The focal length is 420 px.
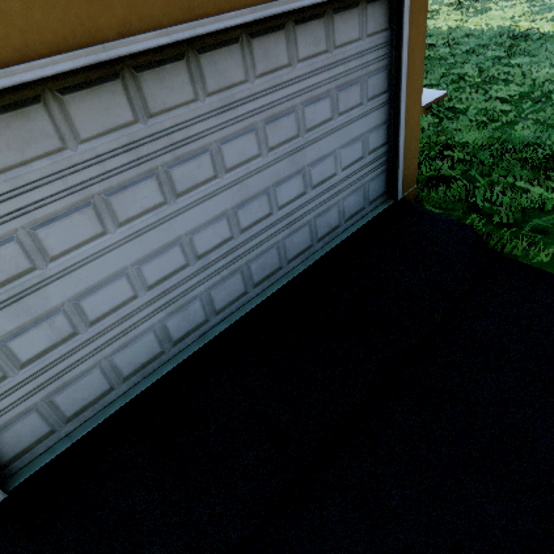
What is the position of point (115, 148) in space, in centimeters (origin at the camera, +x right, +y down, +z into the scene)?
(-108, -87, 289)

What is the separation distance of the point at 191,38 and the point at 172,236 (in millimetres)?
1453

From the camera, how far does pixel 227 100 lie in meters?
3.32

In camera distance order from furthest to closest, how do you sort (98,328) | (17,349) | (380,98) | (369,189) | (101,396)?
(369,189)
(380,98)
(101,396)
(98,328)
(17,349)

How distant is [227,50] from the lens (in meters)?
3.15

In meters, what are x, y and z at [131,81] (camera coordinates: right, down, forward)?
(-0.94, -1.28, 2.79)

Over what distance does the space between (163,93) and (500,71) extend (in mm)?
10355

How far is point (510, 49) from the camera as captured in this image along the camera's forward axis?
1163 cm

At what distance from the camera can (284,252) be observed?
4519 millimetres

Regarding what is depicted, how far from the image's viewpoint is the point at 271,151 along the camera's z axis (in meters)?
3.84

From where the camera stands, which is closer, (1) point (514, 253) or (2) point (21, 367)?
(2) point (21, 367)

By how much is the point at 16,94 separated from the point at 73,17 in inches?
20.9

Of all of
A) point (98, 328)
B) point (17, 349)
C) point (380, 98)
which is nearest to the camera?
point (17, 349)

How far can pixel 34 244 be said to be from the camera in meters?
2.78

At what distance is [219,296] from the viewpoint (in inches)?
161

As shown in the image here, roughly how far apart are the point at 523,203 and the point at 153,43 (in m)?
5.14

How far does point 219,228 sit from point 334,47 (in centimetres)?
202

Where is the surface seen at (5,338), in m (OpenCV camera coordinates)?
(-1.77, 0.40, 2.89)

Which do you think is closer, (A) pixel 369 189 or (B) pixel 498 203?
(A) pixel 369 189

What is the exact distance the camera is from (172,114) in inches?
120

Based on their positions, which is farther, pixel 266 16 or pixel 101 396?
pixel 101 396

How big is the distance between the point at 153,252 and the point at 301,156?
174 cm

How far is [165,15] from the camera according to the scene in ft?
8.72
